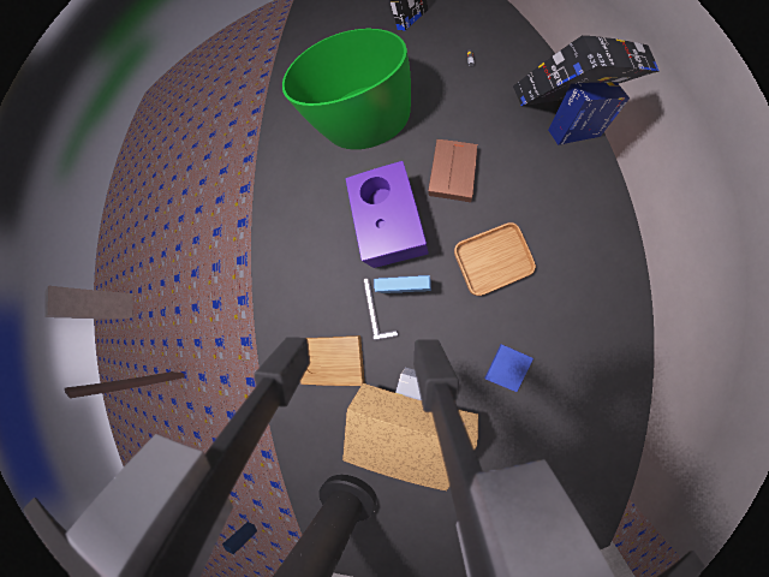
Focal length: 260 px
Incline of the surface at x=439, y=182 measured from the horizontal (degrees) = 0
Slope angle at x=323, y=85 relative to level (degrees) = 83
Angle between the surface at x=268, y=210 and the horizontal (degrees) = 0
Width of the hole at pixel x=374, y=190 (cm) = 3.6
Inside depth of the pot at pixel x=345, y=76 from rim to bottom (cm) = 11.9
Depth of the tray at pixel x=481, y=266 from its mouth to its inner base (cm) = 1.1
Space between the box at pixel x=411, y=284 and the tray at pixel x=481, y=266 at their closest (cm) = 4.0
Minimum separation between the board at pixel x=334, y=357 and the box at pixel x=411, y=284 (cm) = 6.1
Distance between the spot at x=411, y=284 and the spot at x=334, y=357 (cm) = 14.0
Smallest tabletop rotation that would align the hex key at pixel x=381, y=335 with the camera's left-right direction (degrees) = 79
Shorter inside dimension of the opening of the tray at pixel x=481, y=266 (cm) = 6.5
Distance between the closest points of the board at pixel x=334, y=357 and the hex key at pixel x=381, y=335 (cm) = 1.9
